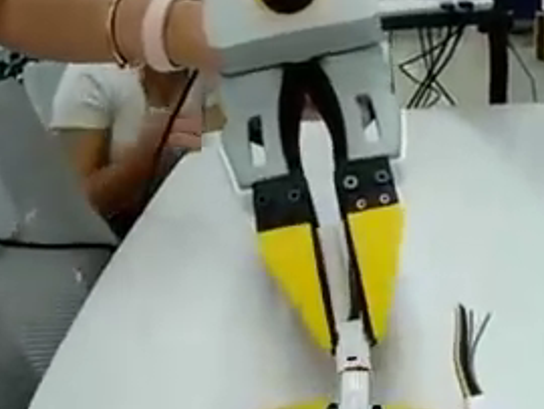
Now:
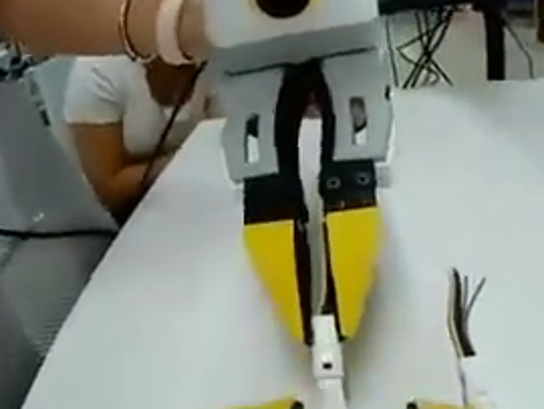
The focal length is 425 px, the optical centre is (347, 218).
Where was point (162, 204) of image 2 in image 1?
[163, 214]
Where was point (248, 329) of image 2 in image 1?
[256, 350]
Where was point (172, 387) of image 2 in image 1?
[178, 407]
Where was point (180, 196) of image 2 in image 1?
[180, 206]
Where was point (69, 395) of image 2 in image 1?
out of view
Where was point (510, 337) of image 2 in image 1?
[517, 365]
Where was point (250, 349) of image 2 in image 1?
[258, 371]
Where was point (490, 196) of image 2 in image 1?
[496, 221]
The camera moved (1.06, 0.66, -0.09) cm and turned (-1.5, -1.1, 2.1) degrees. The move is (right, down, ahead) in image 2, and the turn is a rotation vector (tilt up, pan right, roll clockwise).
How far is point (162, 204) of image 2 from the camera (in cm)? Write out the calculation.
In image 1: (163, 214)
Lens distortion: too large to triangulate
Depth by eye ≈ 35.6 cm
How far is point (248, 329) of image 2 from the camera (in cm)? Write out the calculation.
In image 1: (256, 350)
Lens distortion: too large to triangulate
Depth by eye ≈ 21.1 cm
